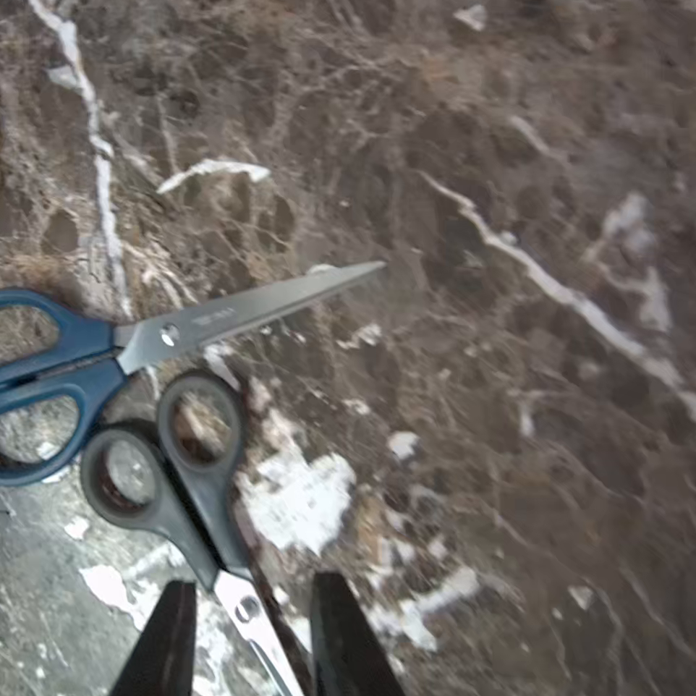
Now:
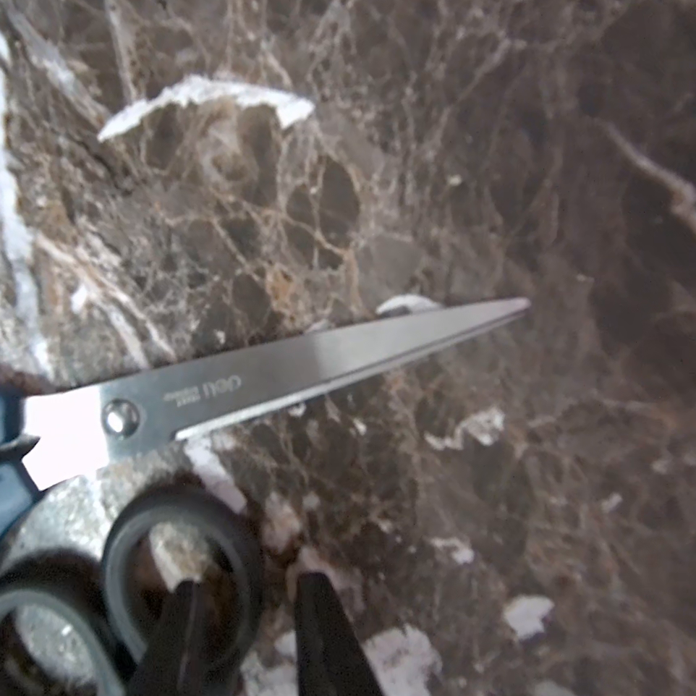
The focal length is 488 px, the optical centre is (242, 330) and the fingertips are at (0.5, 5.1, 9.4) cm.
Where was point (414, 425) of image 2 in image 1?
[330, 335]
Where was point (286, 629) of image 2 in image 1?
[263, 459]
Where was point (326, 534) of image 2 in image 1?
[284, 400]
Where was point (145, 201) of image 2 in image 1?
[182, 223]
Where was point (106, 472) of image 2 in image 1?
[160, 369]
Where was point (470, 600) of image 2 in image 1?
[369, 436]
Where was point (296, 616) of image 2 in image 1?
[269, 450]
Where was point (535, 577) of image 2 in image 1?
[405, 420]
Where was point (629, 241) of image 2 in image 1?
[439, 230]
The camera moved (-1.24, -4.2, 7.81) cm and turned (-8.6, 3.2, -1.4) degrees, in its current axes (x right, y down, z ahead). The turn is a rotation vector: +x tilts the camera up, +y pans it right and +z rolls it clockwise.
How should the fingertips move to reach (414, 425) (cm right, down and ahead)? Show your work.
Match in image 1: (330, 335)
Lens distortion: small
Corrected for the turn = (330, 335) rotated by (8.6, -3.2, 1.4) degrees = (304, 263)
Parallax in y = 263 − 425 = -162 px
Pixels from centre = 263 − 330 = -67 px
Depth = (focal length × move down − pixels from centre × move ahead) / parallax = (488 × (-4.2) − (-67) × 7.81) / (-162) = (-2049.6 − (-523.27)) / (-162) = -1526.33 / (-162) = 9.4 cm
Right of the camera = (x − centre x) × depth / focal length = (414 − 242) × 9.4 / 488 = 3.3 cm
Down from the camera = (y − centre y) × depth / focal length = (425 − 330) × 9.4 / 488 = 1.8 cm
From the fingertips = (right, down, depth) − fingertips = (3.3, 1.8, 9.4) − (0.5, 5.1, 9.4) = (2.8, -3.3, 0.0) cm
Between the fingers? no
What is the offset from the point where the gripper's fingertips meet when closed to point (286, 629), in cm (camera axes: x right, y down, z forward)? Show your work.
Match in image 1: (263, 459)
Lens distortion: small
Corrected for the turn = (263, 459) rotated by (8.6, -3.2, 1.4) degrees = (233, 383)
Parallax in y = 383 − 629 = -246 px
Pixels from centre = 383 − 330 = 53 px
Depth = (focal length × move down − pixels from centre × move ahead) / parallax = (488 × (-4.2) − 53 × 7.81) / (-246) = (-2049.6 − 413.93) / (-246) = -2463.53 / (-246) = 10.0 cm
Right of the camera ≈ 0.9 cm
Down from the camera ≈ 5.7 cm
From the fingertips = (right, down, depth) − fingertips = (0.9, 5.7, 10.0) − (0.5, 5.1, 9.4) = (0.4, 0.6, 0.6) cm
Between the fingers? yes
